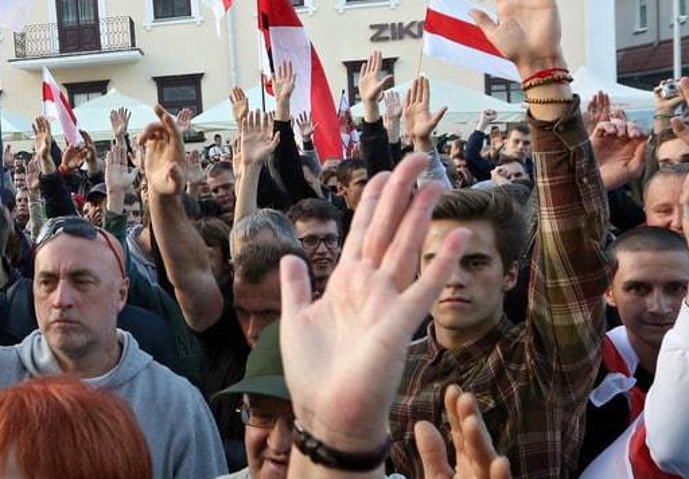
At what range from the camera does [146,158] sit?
13.5 ft

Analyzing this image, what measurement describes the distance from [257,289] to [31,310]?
1.09 m

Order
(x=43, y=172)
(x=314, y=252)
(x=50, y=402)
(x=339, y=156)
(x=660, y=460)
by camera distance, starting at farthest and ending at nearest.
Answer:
(x=339, y=156) → (x=43, y=172) → (x=314, y=252) → (x=660, y=460) → (x=50, y=402)

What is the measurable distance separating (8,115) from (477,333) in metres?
19.0

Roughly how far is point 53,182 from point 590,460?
13.4 feet

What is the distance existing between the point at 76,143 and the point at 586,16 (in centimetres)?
1962

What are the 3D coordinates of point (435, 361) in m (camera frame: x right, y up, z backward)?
(0.24, -0.33, -2.81)

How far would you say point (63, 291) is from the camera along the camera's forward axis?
10.3 feet

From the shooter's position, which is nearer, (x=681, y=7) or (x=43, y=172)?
(x=43, y=172)

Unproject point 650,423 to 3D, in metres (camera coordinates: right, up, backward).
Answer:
(0.66, -0.40, -2.27)

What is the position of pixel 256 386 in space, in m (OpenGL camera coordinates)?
(-0.18, -0.30, -2.12)

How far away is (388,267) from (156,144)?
285 centimetres

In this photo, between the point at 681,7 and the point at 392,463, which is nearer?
the point at 392,463

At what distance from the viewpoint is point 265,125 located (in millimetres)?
5650

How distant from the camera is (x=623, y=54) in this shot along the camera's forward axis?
123ft

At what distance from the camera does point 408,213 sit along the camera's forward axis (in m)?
1.37

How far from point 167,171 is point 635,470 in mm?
2160

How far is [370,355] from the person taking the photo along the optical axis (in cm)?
129

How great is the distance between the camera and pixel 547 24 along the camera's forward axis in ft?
8.55

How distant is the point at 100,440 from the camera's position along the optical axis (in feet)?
6.18

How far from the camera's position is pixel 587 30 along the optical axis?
27.0 meters

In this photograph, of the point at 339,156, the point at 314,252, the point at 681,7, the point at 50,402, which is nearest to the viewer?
the point at 50,402

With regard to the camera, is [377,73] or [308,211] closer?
[308,211]
